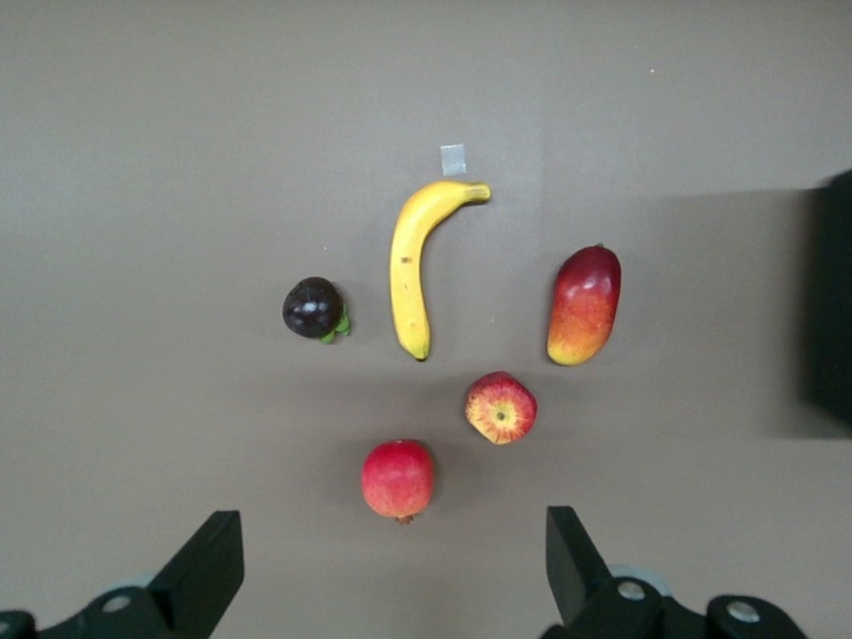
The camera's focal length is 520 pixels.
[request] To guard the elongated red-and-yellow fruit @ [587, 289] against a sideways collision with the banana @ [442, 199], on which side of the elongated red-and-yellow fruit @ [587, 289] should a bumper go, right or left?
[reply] left
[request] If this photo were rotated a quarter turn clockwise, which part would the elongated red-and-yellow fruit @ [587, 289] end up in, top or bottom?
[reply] bottom
